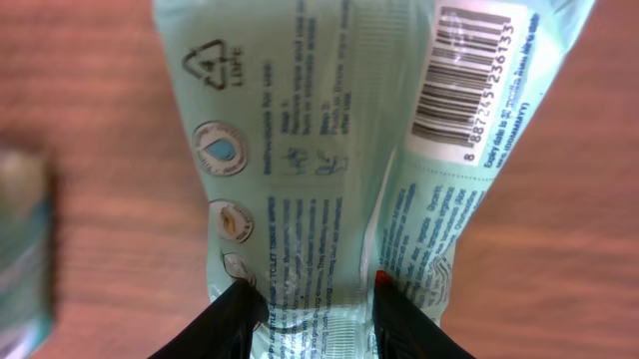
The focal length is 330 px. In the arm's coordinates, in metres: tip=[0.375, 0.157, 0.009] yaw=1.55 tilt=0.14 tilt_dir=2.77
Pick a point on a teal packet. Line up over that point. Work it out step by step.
Teal packet: at (301, 183)
Where the gripper would land: (316, 296)
Gap right in the image ≈ -0.004 m
Gap up in the image ≈ 0.036 m
Image right, in the arm's axes = (cos(yaw), sin(yaw)) = (cos(1.55), sin(1.55)) = (0.021, 1.000)
Image up, in the arm's axes = (-sin(yaw), cos(yaw)) = (-1.000, 0.021)
Move = gap right × image right + gap up × image up = -0.004 × (0.021, 1.000) + 0.036 × (-1.000, 0.021) = (-0.036, -0.003) m
New position = tip + move = (0.375, 0.157) + (-0.036, -0.003) = (0.339, 0.154) m
Length of the move = √((-0.036)² + (-0.003)²) = 0.036 m
Lined up to begin with (within 0.02 m)? 0.036 ≥ 0.02, so no
